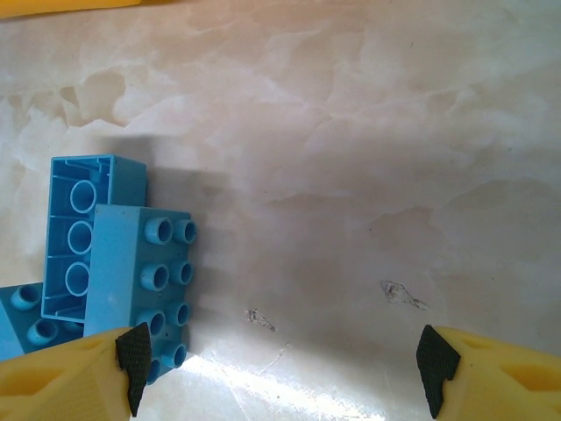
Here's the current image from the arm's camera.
<question>Which of the blue brick at (20, 309) or the blue lego at (141, 271) does not have the other one to its right, from the camera's view?
[A] the blue brick [B] the blue lego</question>
<answer>B</answer>
<question>If a robot misplaced the blue lego at (141, 271) onto the blue brick at (20, 309)'s location, which direction in the image fixes it, left or right?
[A] left [B] right</question>
<answer>B</answer>
